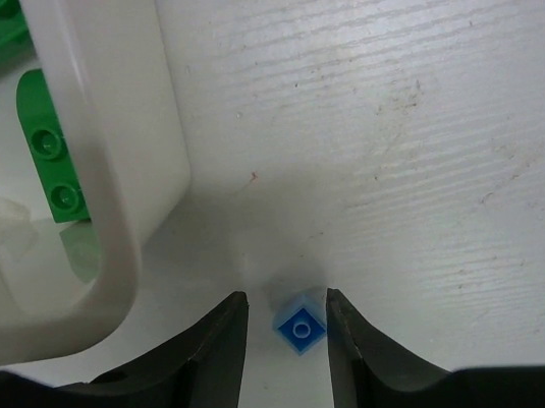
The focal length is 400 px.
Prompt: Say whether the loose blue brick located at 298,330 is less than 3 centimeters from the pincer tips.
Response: Yes

